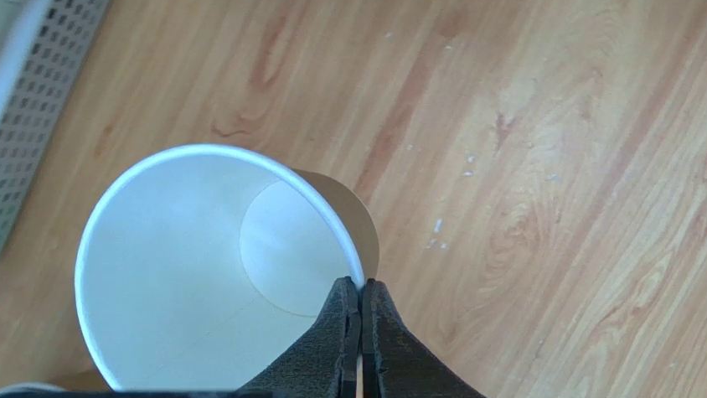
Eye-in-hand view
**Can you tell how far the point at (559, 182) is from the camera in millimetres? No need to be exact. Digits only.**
348

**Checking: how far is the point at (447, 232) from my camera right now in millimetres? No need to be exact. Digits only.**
354

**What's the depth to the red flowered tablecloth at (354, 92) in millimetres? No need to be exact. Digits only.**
No red flowered tablecloth visible.

